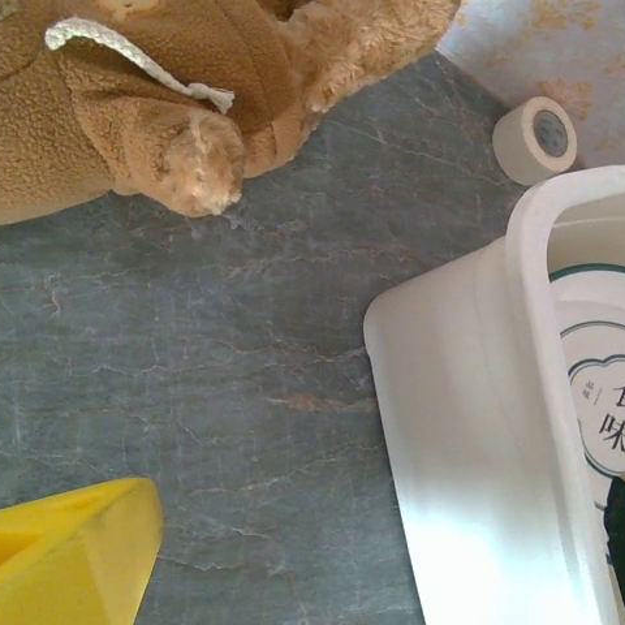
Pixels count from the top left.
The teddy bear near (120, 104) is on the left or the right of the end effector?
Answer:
left
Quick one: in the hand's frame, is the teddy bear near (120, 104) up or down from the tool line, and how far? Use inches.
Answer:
up 2.3 inches
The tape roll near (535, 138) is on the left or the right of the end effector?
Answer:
right
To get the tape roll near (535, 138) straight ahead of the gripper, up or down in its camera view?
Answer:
up
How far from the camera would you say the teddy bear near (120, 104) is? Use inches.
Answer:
around 8.1 inches
